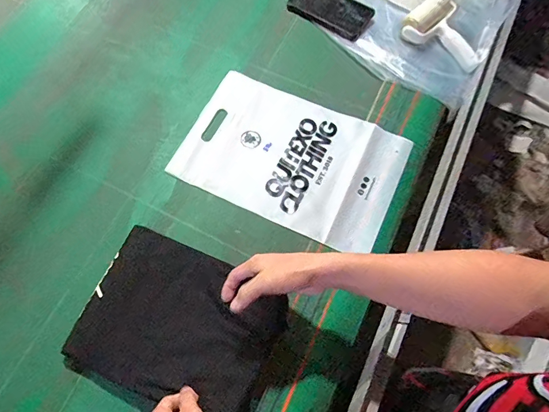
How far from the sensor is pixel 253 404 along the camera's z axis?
1.674 ft

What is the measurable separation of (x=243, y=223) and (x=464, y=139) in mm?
424

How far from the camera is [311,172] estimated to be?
27.05 inches

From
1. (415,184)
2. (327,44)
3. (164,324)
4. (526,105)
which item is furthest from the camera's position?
(526,105)

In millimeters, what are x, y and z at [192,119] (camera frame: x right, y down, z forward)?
(-154, -158, 724)

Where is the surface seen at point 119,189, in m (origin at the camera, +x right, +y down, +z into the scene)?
(-0.265, -0.028, 0.640)

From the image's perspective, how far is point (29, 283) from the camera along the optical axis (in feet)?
1.832

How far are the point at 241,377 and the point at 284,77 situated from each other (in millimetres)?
558

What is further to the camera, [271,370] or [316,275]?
[271,370]

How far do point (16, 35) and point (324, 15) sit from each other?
0.623 m

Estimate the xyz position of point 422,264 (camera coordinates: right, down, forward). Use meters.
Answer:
(0.162, 0.067, 0.443)

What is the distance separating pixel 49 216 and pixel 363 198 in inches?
20.84

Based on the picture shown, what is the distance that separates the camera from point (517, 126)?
2.003 meters

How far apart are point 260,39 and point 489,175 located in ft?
4.644

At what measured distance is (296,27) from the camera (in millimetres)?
839

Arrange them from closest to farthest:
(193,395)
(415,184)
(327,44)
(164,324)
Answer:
(193,395) < (164,324) < (415,184) < (327,44)

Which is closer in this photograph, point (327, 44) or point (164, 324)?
point (164, 324)

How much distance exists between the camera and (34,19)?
2.629ft

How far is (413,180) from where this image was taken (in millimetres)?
718

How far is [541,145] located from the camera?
6.596 feet

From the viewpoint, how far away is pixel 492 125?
1.974 metres

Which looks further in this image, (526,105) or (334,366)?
(526,105)

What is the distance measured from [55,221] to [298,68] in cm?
52.8
